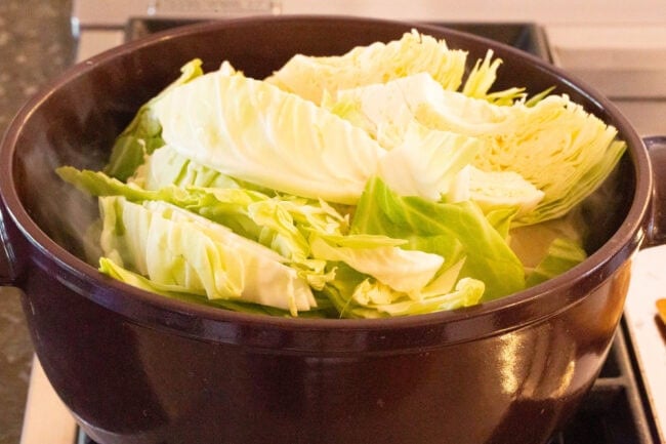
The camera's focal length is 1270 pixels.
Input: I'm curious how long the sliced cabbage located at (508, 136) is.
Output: Estimated 5.4 inches.
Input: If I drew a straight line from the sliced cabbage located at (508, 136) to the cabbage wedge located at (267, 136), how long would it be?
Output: Somewhere around 4.9 inches.
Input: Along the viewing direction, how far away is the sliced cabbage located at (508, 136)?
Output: 24.7 inches from the camera.
